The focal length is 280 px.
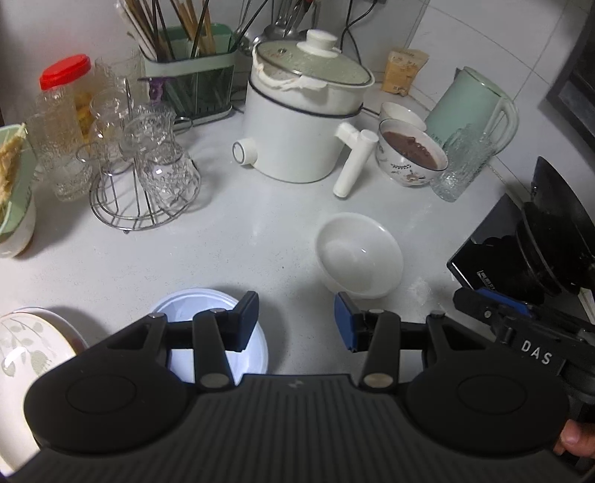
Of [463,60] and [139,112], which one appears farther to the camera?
[463,60]

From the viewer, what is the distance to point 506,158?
655mm

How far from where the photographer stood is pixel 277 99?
1.044 ft

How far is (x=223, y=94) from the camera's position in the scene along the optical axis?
45.8 cm

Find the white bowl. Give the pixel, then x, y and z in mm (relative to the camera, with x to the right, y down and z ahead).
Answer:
[359,256], at (85, 31, 378)

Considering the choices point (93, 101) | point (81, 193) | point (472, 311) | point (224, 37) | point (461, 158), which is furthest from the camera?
point (461, 158)

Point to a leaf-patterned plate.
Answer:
(22,346)

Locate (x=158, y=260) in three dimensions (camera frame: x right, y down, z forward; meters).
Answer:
(-0.165, 0.032, 0.304)

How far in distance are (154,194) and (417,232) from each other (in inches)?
15.69

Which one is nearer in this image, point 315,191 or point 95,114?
point 95,114

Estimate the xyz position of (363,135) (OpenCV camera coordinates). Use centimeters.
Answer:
(8.2, -12.2, 32.7)

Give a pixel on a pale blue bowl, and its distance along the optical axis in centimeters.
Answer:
[193,303], 25.2 centimeters

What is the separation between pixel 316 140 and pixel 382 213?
0.169m

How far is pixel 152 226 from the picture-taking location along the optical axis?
1.063 feet

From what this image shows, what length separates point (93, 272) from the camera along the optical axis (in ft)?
0.879

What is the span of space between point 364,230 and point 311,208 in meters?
0.089

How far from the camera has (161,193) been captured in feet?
0.950

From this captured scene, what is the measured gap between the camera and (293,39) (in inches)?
15.62

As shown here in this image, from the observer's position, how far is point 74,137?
0.263 metres

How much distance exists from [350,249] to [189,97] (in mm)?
364
